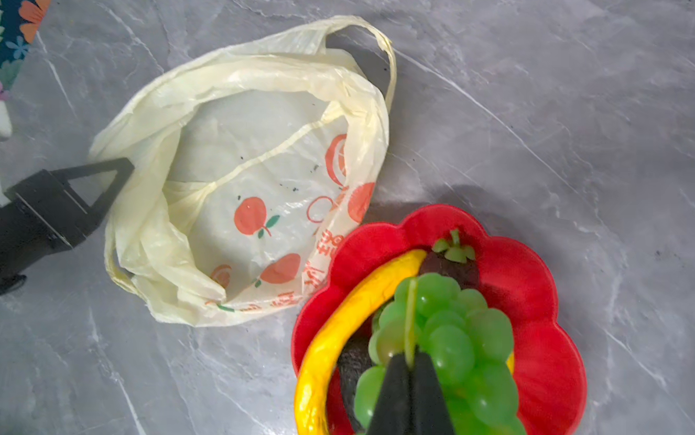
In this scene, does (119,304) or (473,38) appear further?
(119,304)

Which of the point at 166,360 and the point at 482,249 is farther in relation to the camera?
the point at 166,360

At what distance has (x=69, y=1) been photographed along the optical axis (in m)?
0.650

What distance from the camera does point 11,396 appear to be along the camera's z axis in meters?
0.505

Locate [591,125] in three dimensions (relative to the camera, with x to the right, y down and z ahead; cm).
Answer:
(27.3, -9.4, 35.0)

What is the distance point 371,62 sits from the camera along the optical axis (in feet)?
1.473

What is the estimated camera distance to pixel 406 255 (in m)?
0.350

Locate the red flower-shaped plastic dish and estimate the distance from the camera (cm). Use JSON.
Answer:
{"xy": [551, 357], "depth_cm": 29.7}

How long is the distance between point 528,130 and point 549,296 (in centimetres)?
17.6

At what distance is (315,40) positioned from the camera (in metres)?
0.375

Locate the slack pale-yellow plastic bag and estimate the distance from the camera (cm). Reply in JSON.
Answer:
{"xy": [230, 160], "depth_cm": 48.2}

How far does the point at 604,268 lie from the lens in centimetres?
32.5

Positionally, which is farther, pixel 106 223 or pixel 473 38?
pixel 106 223

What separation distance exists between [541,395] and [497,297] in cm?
8.3

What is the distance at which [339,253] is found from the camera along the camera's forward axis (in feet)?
1.194

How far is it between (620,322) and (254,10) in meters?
0.594

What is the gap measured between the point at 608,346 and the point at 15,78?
90.6cm

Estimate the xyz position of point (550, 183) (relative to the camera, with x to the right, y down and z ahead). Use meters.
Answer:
(0.221, -0.034, 0.354)

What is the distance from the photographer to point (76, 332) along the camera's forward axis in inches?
19.57
